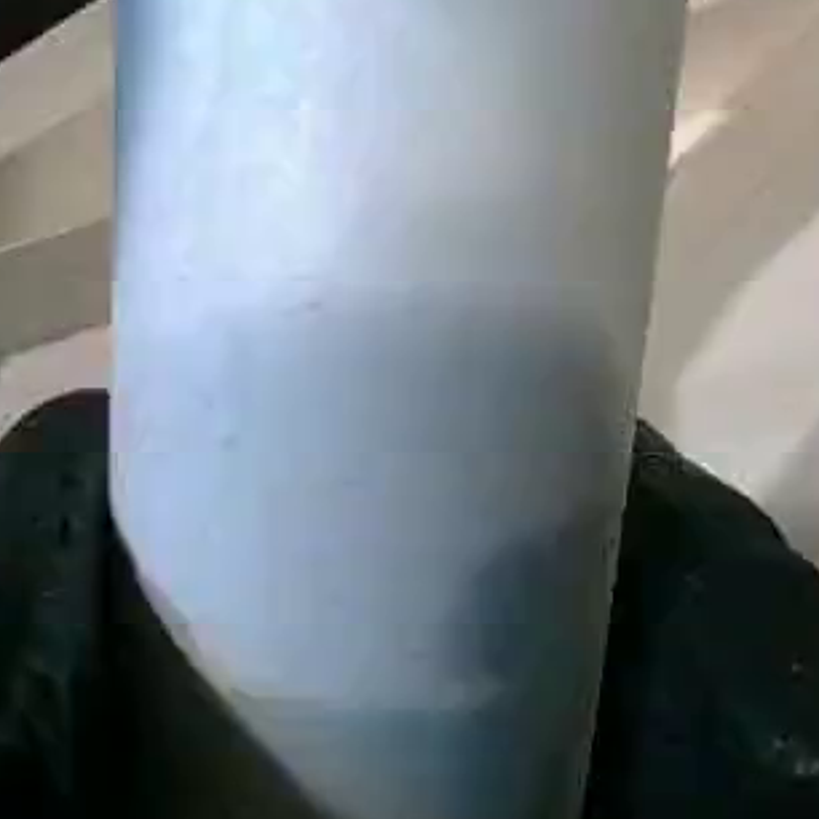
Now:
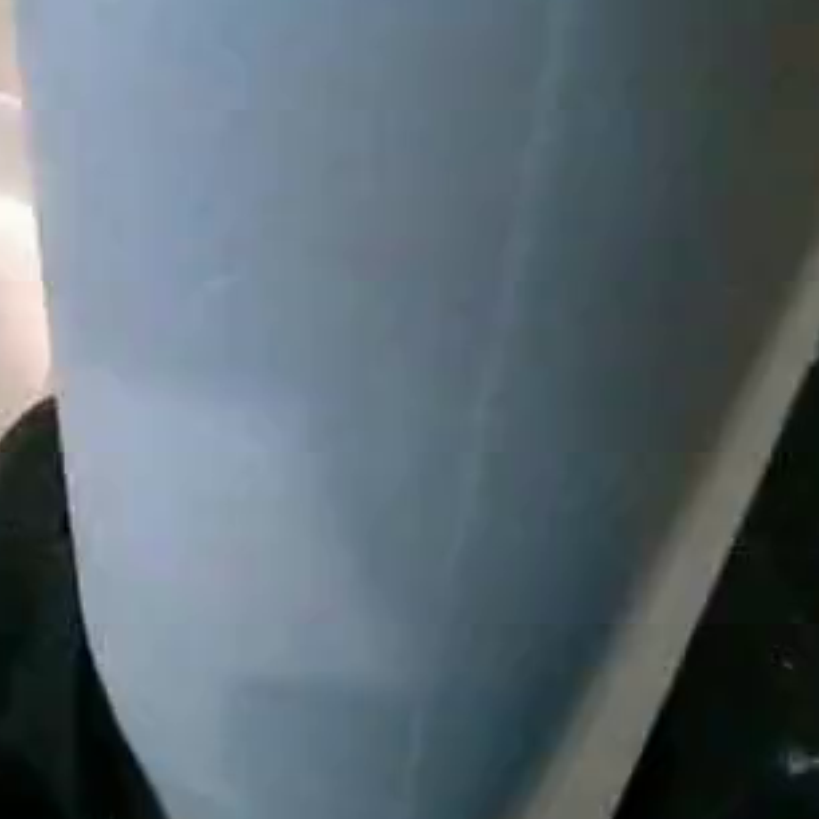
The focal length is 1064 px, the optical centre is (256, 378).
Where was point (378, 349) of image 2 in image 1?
out of view
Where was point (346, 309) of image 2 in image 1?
out of view
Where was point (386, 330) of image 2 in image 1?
out of view
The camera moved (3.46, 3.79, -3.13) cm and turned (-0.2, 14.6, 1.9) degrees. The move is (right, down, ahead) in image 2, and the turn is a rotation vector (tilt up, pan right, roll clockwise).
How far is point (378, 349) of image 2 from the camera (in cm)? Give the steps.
Match in image 1: out of view, so can't triangulate
Estimated depth ≈ 4.8 cm
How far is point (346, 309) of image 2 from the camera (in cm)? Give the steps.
Match in image 1: out of view, so can't triangulate
Estimated depth ≈ 4.8 cm
